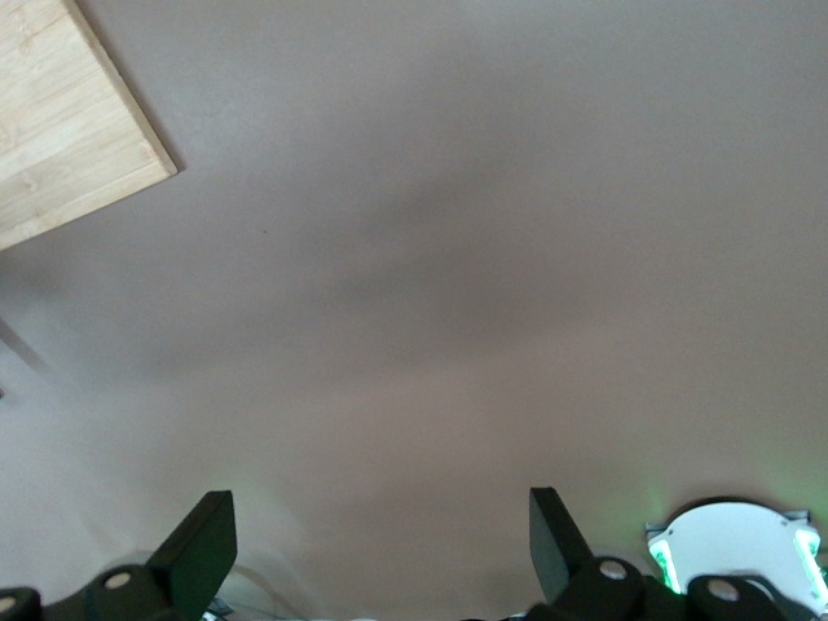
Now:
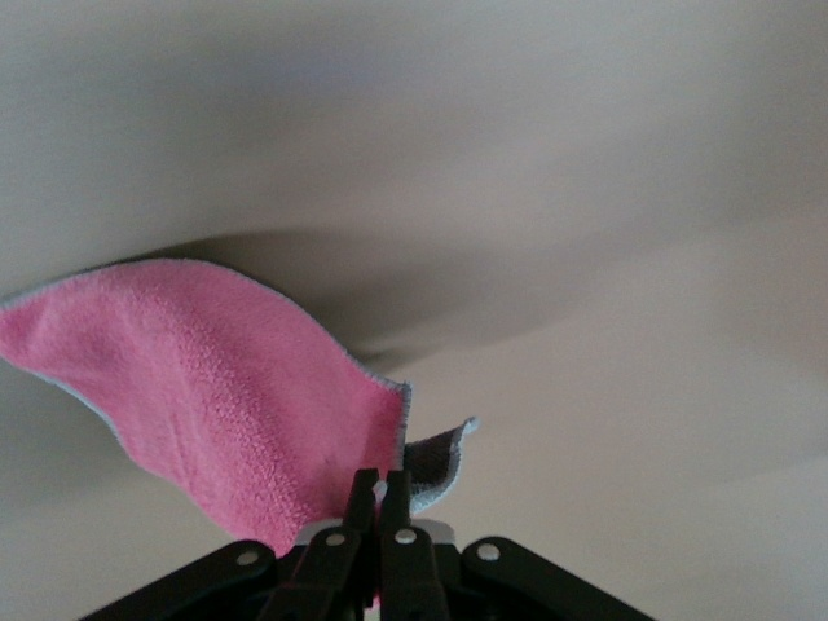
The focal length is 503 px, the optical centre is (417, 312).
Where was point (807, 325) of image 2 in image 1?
out of view
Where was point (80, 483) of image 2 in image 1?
[533, 230]
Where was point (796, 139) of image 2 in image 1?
out of view
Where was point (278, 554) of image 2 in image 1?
on the gripper
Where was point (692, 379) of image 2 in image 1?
out of view
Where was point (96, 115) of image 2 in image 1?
out of view
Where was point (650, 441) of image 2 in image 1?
out of view
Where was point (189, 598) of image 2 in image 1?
on the gripper
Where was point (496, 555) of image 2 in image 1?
on the gripper
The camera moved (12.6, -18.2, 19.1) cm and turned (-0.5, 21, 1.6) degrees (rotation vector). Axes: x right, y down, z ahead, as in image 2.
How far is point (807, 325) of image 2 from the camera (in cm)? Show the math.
Match in image 1: out of view, so can't triangulate
Depth by eye ≈ 29.3 cm
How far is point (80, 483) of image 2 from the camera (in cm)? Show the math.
Match in image 1: (533, 230)
Lens distortion: small
Without the rotation = (533, 230) rotated by (0.5, -21, -1.6) degrees = (344, 226)
Parallax in x = 344 - 80 = 264 px
Pixels from centre = 344 - 417 = -73 px
Depth = (focal length * move right - pixels from centre * move ahead) / parallax = (503 * 12.6 - (-73) * 19.1) / 264 = (6337.8 - (-1394.3)) / 264 = 7732.1 / 264 = 29.3 cm
